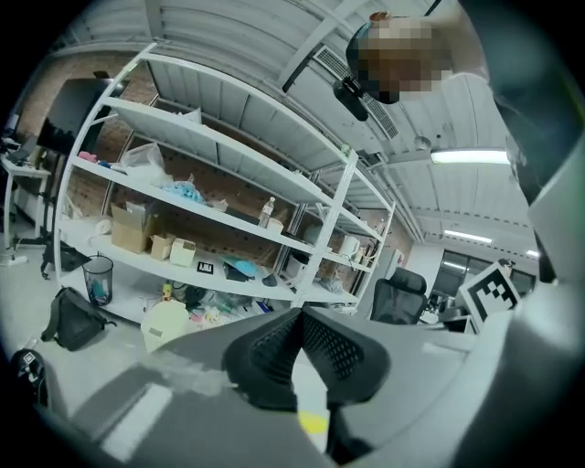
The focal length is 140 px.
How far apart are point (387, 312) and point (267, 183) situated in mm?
1482

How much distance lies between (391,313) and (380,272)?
1246 millimetres

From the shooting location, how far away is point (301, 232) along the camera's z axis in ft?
5.31

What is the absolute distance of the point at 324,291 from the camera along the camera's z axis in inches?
54.77

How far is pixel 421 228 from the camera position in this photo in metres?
3.23

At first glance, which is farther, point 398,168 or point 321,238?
point 398,168

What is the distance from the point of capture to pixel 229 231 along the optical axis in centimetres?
127.8

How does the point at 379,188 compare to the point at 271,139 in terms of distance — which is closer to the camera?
the point at 271,139

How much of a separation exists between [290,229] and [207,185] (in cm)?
94.9

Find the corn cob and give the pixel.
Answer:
[313,420]

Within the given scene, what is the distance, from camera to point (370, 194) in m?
1.37

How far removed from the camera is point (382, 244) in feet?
4.94

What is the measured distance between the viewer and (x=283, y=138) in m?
1.06

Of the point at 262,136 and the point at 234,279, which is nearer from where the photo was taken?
the point at 234,279

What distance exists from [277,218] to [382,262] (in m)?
1.79

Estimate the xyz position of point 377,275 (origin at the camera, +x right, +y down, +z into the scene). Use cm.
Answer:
(131.9, 63.4, 197.9)

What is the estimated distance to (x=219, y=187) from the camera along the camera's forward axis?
116.3cm

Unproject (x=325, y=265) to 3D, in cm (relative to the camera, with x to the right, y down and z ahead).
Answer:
(44.0, 42.9, 195.5)
